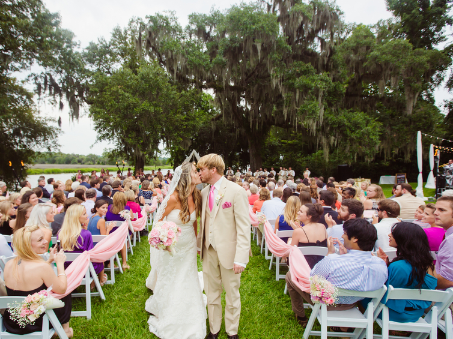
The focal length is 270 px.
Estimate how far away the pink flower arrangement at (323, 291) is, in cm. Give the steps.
Endpoints: (322, 277), (322, 303)
Actual size ≈ 22.2 cm
Size in the image = 303 − 277 = 26 px
Distance from the camera = focal length × actual size ÷ size in the image = 270 × 22.2 ÷ 26 = 230.5 cm
